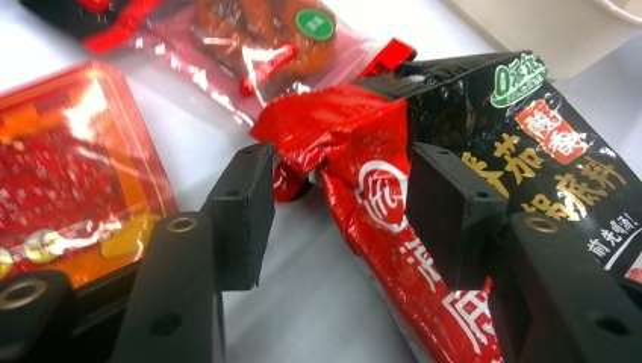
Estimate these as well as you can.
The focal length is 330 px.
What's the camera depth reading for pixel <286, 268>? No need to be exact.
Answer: ~11 centimeters.
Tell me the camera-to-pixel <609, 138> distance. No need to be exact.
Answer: ~20 centimeters.
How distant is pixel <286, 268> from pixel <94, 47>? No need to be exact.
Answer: ~11 centimeters.
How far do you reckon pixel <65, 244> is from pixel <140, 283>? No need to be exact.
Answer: ~5 centimeters.
